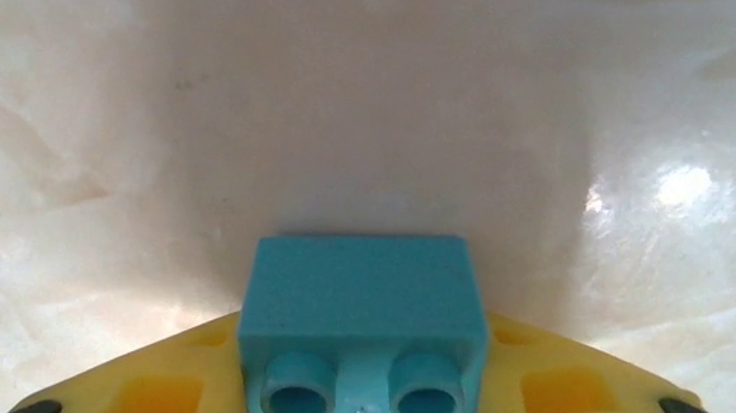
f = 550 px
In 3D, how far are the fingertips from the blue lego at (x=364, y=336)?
around 0.028 m
